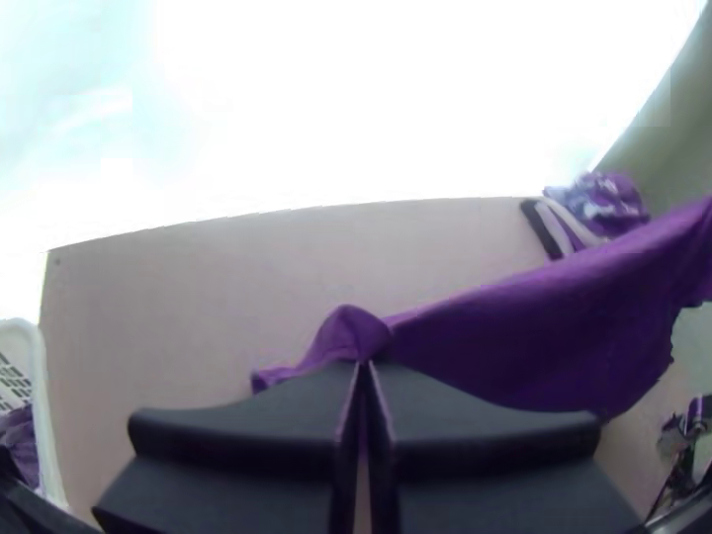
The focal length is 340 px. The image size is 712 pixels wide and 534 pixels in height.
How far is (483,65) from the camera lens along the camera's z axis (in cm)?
54.5

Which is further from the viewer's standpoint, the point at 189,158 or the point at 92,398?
the point at 189,158

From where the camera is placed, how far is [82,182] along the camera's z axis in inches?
16.21

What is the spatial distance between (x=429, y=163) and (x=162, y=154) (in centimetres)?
54.5

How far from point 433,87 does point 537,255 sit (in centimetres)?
38.3

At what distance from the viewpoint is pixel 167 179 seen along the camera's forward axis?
0.497 m

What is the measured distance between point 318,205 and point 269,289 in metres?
0.177

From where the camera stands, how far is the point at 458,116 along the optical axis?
0.639 m

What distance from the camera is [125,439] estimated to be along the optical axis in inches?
10.11

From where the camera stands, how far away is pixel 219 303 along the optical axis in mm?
383

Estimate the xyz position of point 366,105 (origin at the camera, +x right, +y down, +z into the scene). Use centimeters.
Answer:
(1.7, -28.0, 54.4)

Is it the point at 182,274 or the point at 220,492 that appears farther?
the point at 182,274

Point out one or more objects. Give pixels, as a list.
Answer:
- white basket (41,415)
- t-shirt (543,326)

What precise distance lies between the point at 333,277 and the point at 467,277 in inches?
8.52

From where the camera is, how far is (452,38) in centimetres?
47.6

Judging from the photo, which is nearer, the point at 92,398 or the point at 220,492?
the point at 220,492

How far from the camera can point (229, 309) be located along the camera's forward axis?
383mm

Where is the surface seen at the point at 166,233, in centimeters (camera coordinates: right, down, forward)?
(-26.0, -4.7, 41.7)
